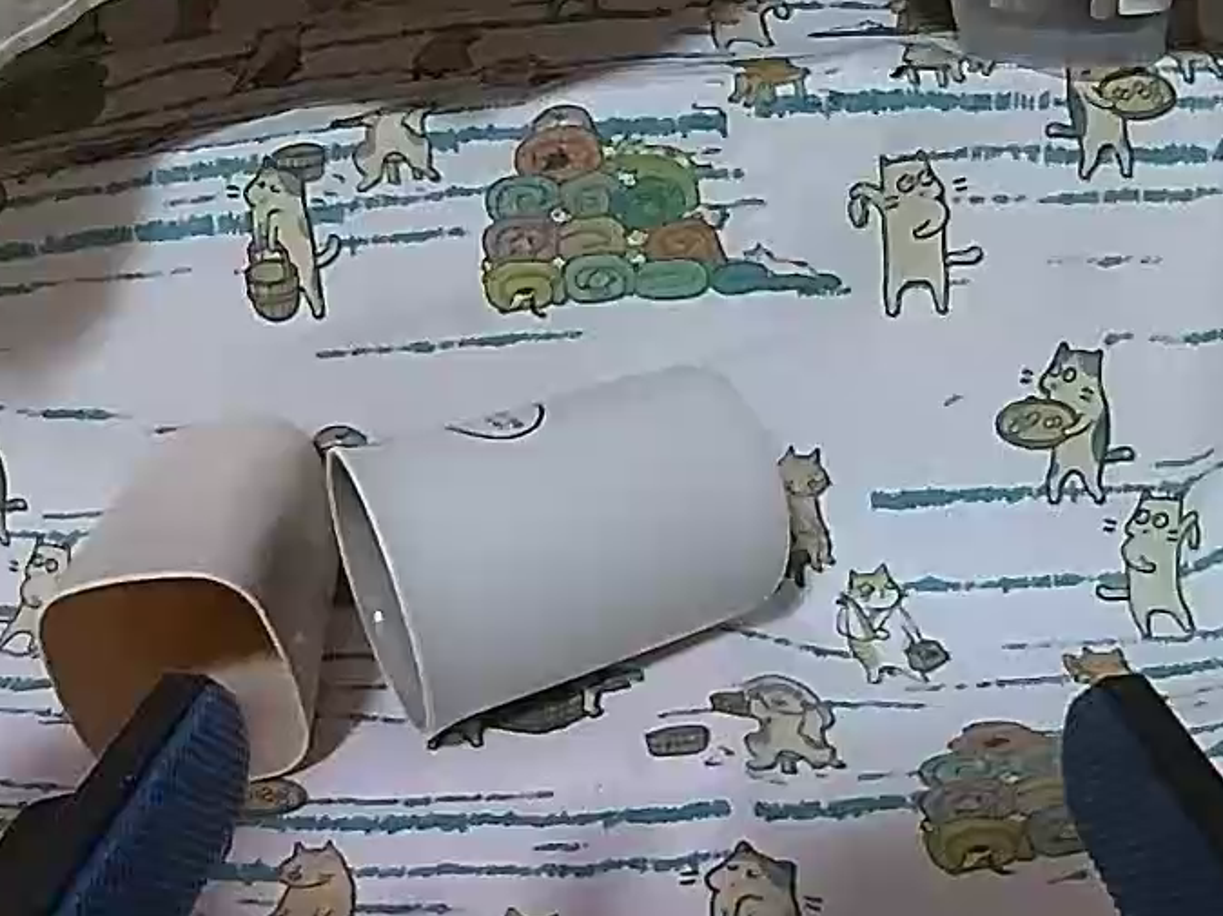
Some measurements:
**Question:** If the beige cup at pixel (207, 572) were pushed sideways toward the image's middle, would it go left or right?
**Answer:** right

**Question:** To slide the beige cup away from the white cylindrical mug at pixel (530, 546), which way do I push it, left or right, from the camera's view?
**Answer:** left

